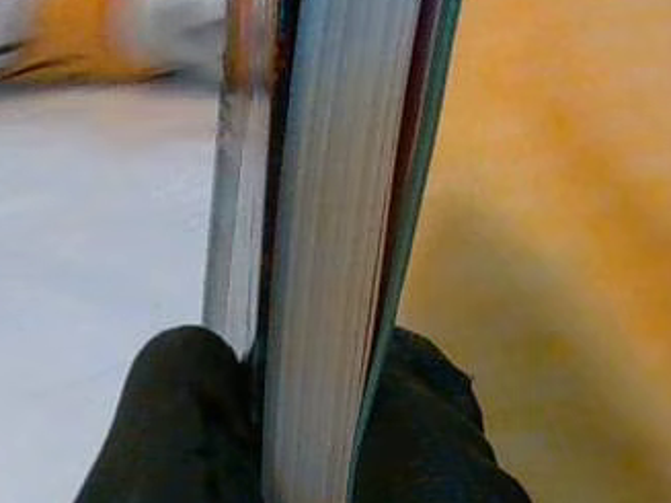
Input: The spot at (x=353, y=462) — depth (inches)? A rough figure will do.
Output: 3 inches
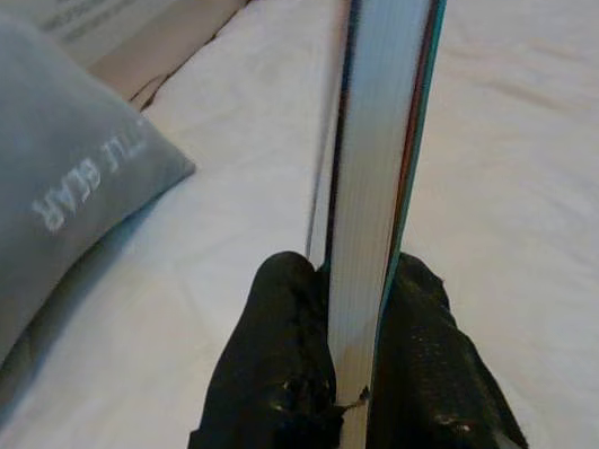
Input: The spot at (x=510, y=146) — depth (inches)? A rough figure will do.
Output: 17 inches
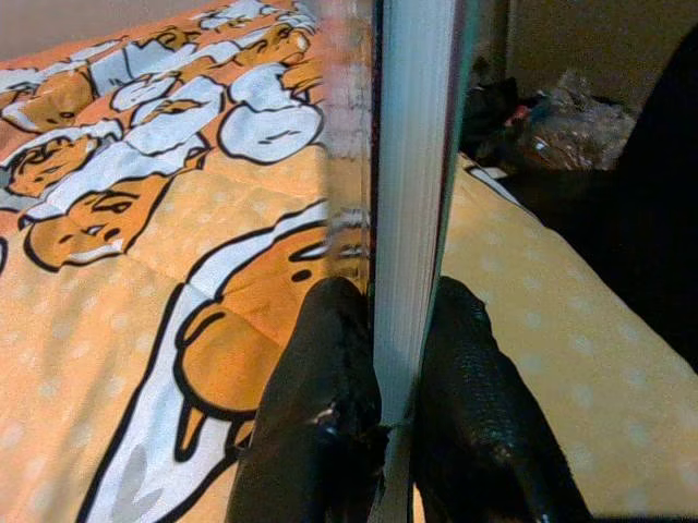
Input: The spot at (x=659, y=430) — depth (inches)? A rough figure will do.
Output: 8 inches
